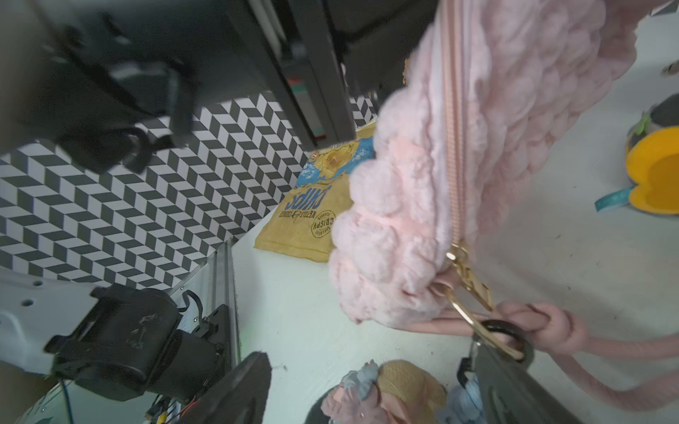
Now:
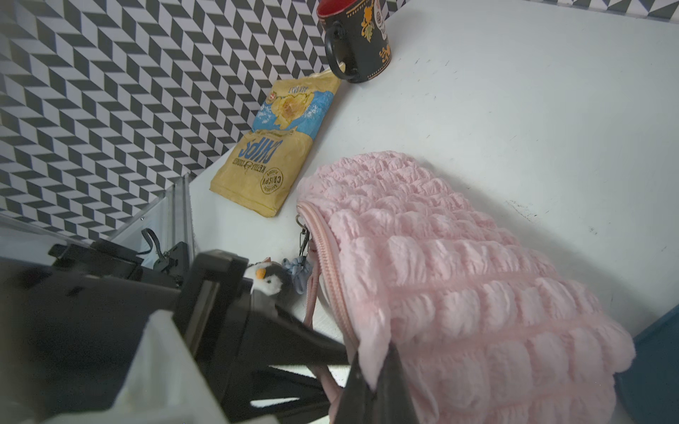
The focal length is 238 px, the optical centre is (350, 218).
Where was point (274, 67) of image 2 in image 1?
[299, 146]
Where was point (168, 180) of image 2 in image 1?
[193, 261]
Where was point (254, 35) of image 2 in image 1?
[281, 121]
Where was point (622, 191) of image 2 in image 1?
out of view
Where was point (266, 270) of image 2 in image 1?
hidden
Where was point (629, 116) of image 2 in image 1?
out of view
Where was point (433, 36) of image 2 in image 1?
hidden
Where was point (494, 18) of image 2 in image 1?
hidden
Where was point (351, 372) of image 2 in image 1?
on the gripper
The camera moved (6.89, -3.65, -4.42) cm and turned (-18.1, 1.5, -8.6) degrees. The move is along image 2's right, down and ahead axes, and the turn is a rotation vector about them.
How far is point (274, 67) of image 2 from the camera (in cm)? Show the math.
In image 1: (299, 146)
Lens distortion: small, but non-square pixels can throw off triangulation
Depth ~ 49.8 cm
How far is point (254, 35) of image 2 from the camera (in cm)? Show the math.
In image 1: (281, 121)
Lens distortion: small, but non-square pixels can throw off triangulation
Depth ~ 45.0 cm
